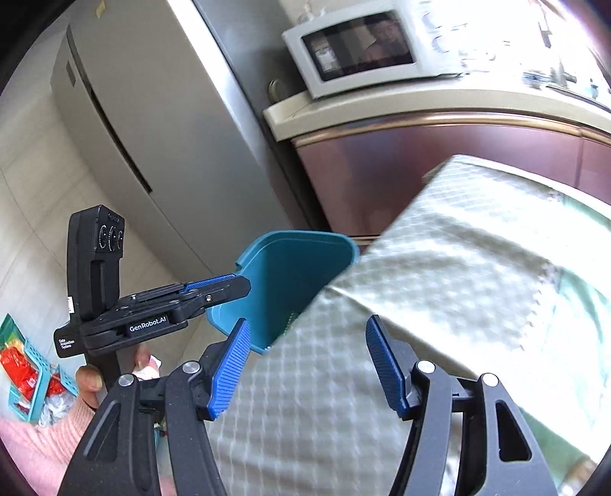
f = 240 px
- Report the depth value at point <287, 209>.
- ~57.1 centimeters.
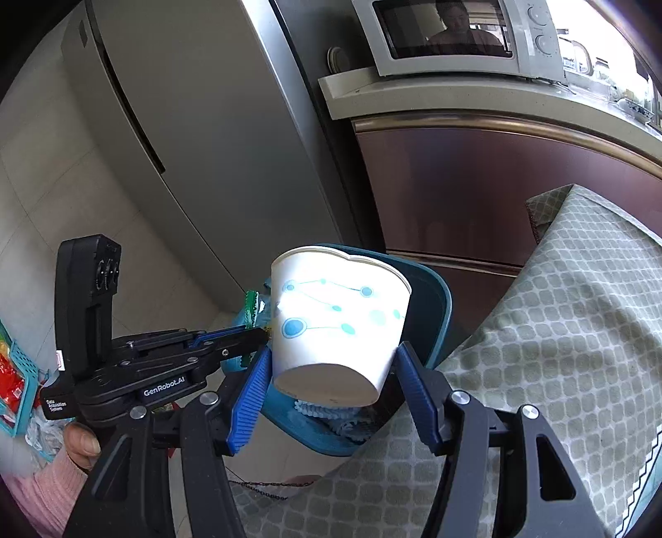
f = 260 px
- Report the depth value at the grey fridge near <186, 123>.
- ~39.3 centimeters.
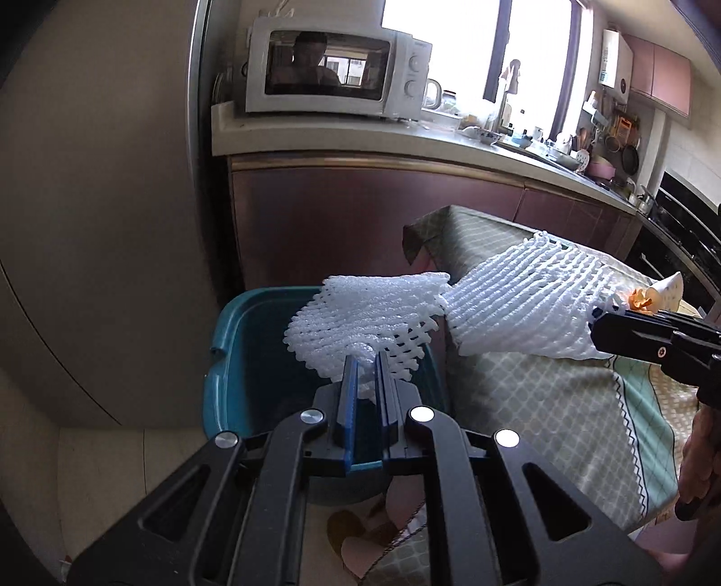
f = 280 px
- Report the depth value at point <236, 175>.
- ~41.2 centimeters.
